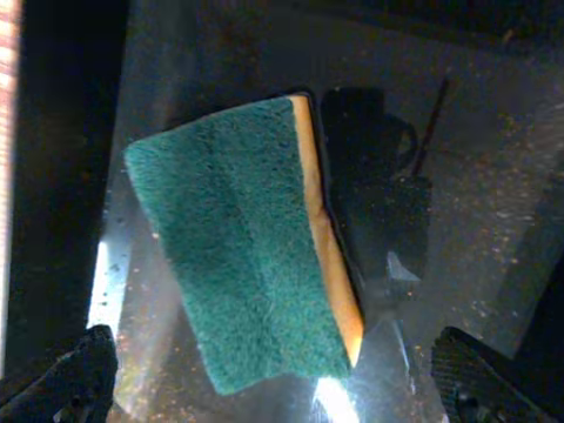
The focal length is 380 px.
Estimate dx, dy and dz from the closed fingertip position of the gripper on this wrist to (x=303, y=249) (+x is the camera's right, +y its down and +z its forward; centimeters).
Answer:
(0.9, -2.3, 1.7)

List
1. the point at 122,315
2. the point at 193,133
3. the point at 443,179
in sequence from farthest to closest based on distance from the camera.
the point at 122,315 > the point at 443,179 > the point at 193,133

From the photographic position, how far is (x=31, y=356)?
0.449 feet

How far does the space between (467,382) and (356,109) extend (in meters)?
0.09

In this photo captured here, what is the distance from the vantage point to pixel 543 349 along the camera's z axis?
0.435ft

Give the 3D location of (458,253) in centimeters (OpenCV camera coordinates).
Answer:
(6.4, 1.5, 13.9)

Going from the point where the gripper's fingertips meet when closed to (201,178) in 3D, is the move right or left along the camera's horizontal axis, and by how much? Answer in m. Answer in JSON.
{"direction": "left", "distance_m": 0.021}

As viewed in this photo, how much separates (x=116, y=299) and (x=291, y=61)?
0.12 metres

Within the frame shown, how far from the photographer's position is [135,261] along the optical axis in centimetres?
15.7

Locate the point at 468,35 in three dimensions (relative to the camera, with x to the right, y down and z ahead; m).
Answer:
(0.060, -0.056, 0.123)

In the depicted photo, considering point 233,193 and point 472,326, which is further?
point 472,326

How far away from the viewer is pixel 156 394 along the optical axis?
0.17 meters

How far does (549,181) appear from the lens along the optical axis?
12.9 centimetres

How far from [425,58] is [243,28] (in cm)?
6.2

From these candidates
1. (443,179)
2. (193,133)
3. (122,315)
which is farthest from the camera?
(122,315)

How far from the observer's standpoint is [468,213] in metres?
0.14

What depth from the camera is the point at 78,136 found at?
137mm

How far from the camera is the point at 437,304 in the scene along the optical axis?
0.14 m

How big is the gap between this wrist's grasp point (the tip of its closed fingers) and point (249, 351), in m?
0.03

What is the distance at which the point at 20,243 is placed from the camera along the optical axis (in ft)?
0.41

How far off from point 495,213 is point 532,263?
0.075ft

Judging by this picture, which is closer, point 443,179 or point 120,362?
point 443,179

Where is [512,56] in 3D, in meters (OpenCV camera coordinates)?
(0.074, -0.049, 0.122)

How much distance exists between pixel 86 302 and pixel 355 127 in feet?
0.43

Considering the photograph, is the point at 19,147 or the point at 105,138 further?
the point at 105,138

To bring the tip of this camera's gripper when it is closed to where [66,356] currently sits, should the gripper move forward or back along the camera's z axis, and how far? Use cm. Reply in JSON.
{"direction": "back", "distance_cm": 2.1}

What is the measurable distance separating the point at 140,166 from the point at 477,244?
11.7 centimetres
